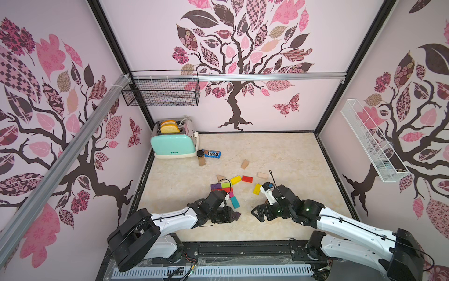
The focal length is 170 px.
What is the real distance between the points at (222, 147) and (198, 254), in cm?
62.5
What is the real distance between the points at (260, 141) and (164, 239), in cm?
82.2
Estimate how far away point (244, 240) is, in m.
0.792
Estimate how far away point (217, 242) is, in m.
0.793
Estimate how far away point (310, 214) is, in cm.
55.7
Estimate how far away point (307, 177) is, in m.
1.000
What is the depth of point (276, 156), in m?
1.102
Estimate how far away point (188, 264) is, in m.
0.721
